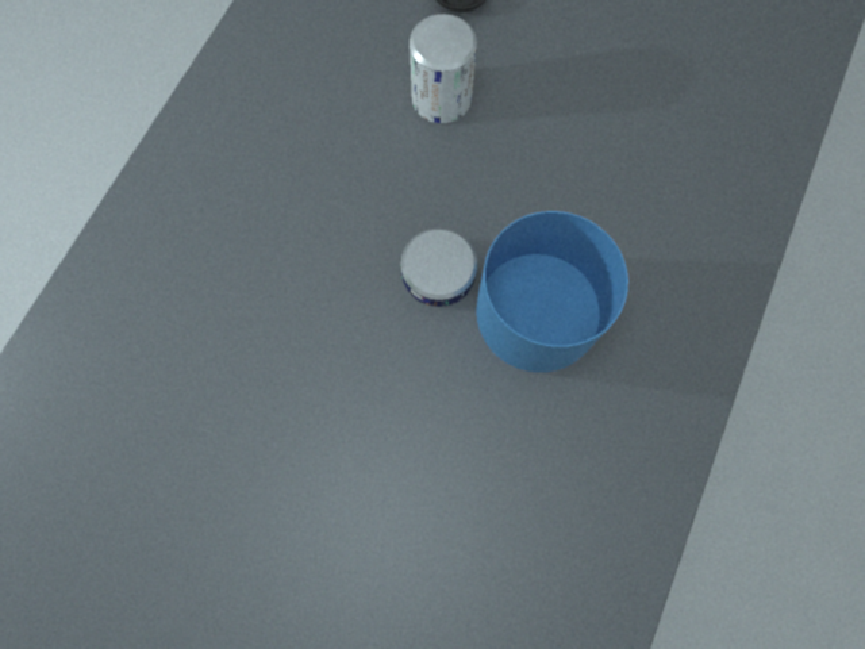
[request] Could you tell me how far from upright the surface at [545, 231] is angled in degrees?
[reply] 0°
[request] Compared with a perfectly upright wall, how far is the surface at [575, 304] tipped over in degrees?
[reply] 90°
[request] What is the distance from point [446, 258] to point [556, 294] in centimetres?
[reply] 13.1 centimeters
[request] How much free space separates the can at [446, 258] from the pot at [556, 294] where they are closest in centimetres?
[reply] 1.0 centimeters
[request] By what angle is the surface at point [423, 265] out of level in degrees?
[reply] 0°
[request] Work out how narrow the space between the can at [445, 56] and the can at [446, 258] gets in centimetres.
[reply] 15.1 centimeters
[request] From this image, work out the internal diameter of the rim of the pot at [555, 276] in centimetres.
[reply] 13.8 centimeters
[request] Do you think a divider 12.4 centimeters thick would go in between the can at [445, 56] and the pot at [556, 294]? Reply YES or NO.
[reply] YES
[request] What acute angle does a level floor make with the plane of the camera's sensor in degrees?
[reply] 16°
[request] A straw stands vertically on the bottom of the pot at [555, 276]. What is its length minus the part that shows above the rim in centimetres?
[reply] 10.9 centimeters
